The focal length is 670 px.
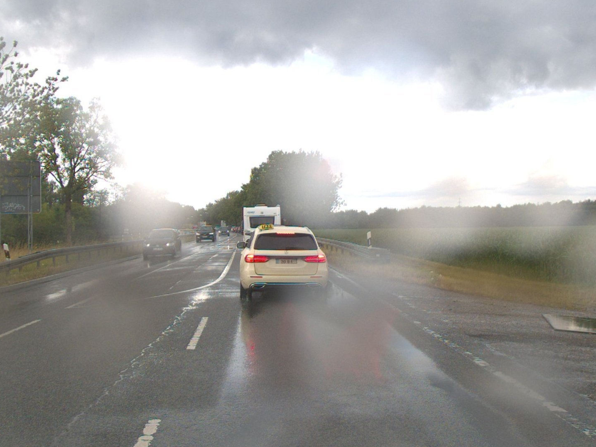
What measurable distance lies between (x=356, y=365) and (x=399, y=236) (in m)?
44.1

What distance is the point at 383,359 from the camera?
764 cm

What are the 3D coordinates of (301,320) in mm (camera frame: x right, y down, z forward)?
(57, 1512, 10938)

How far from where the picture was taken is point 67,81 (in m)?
35.0

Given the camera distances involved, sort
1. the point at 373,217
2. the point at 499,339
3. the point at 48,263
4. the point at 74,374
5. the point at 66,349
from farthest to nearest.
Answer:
the point at 48,263 > the point at 373,217 > the point at 499,339 > the point at 66,349 > the point at 74,374

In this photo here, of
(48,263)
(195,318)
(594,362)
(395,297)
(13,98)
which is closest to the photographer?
(594,362)

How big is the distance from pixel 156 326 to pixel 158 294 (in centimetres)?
523

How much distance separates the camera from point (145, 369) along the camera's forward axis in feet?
22.9

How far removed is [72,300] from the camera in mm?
14385

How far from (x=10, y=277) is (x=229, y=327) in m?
14.7

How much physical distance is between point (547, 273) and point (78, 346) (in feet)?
68.0

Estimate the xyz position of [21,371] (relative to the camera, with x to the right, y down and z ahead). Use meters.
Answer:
(-2.92, 1.49, 7.06)

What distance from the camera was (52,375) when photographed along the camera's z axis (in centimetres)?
680

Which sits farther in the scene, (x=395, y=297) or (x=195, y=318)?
(x=395, y=297)

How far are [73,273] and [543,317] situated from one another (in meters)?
16.9

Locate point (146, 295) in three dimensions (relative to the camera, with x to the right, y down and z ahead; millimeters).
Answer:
(-3424, 1560, 15120)

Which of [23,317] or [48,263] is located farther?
[48,263]

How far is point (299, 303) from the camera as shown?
13.2 m

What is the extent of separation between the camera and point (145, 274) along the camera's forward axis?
2158 cm

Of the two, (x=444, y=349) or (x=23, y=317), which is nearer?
(x=444, y=349)

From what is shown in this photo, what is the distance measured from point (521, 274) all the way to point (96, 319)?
19742 millimetres

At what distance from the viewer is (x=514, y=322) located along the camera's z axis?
434 inches

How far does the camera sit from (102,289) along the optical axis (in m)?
17.0
